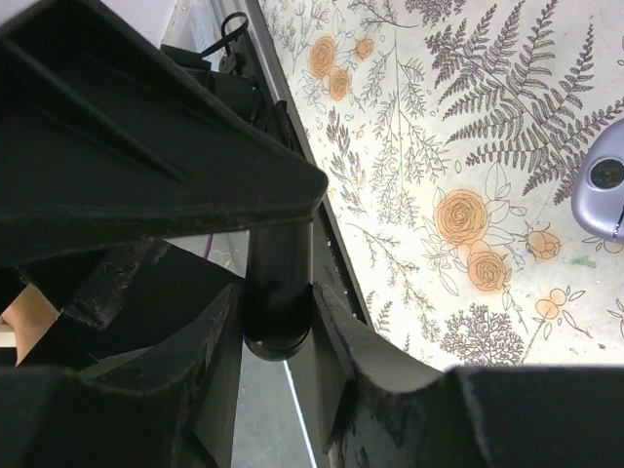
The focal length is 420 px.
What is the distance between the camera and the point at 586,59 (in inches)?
9.67

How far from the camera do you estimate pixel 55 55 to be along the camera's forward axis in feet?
0.318

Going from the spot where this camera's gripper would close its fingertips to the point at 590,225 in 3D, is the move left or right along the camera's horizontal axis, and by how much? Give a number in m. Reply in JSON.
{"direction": "right", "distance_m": 0.154}

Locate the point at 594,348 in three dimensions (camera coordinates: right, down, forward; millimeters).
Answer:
(157, 64, 245)

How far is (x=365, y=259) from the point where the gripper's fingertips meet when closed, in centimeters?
23.4

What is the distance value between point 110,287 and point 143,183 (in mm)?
96

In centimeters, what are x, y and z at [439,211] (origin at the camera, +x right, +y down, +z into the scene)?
(9.3, -1.7, 31.8)

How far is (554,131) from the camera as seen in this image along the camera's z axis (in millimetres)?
259

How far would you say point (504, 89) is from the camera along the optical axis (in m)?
0.280

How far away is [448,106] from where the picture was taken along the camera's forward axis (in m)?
0.311

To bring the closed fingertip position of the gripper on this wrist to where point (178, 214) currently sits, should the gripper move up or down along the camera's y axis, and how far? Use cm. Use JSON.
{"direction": "up", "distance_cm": 2.4}

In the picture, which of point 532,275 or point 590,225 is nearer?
point 590,225

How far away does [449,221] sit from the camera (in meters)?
0.312

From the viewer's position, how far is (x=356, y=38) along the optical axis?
1.239ft

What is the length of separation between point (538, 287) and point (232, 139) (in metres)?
0.232

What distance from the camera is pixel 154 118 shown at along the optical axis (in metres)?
0.103

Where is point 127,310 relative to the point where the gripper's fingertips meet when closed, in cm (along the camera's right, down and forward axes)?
(-6.4, 1.2, 1.9)

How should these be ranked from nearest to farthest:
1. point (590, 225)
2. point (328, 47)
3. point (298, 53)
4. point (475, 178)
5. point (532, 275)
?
point (590, 225), point (532, 275), point (475, 178), point (328, 47), point (298, 53)

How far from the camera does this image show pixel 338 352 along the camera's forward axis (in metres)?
0.085

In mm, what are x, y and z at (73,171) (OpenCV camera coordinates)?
(-53, -14, 90)

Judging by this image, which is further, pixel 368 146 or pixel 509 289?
pixel 368 146

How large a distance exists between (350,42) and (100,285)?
31.3 cm

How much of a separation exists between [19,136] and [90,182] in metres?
0.020

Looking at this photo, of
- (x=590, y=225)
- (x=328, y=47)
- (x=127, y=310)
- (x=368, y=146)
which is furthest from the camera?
(x=328, y=47)

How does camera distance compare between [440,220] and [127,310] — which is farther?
[440,220]

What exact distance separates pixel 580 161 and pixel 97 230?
25.9 cm
